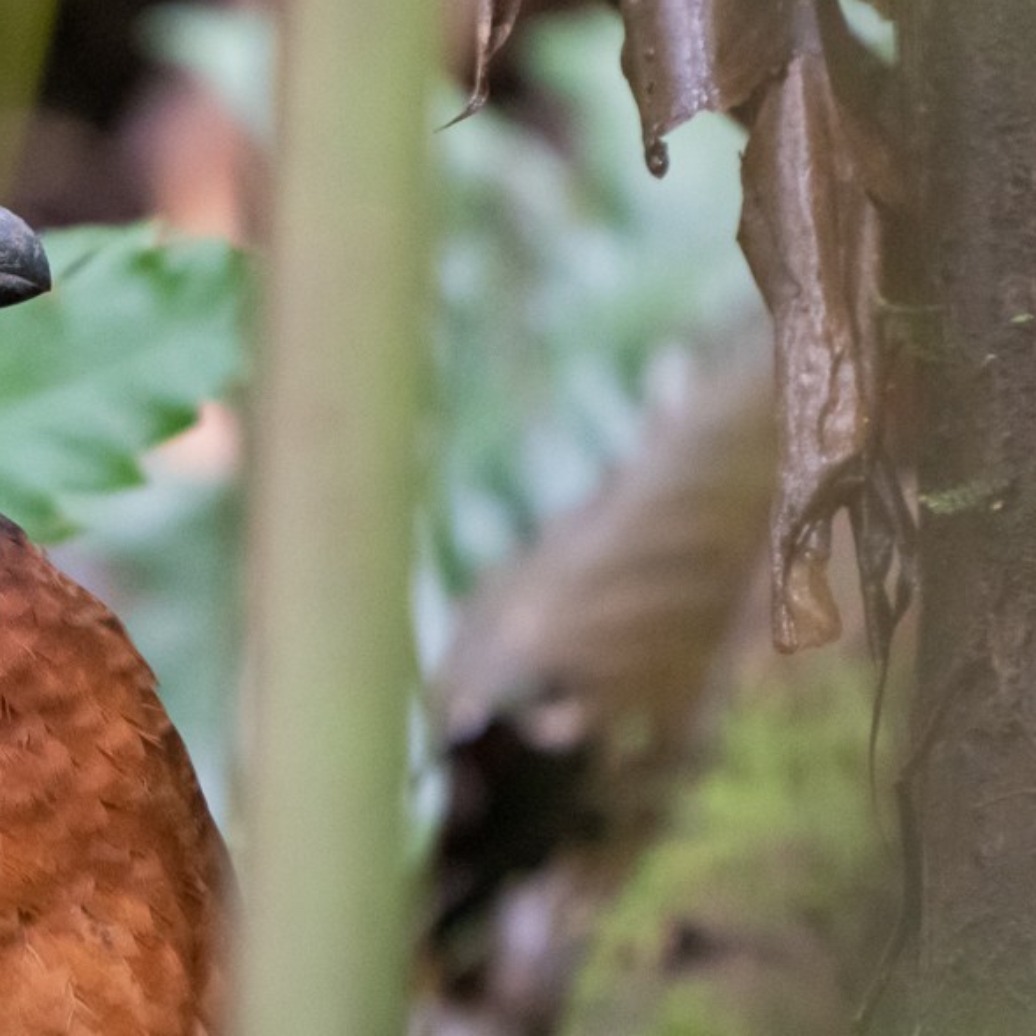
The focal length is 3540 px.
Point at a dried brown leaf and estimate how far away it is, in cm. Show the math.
Position in the image: (815, 329)
Opposite edges: (808, 55), (820, 642)
Size in pixels = √((820 − 808)² + (642 − 55)²) = 587 px
Physical size ≈ 7.2 cm
Distance from the camera = focal length × physical size ÷ size in pixels = 3540 × 7.2 ÷ 587 = 43.4 cm
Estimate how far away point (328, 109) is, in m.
0.323
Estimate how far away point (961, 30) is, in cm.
41.9
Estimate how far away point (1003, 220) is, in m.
0.418
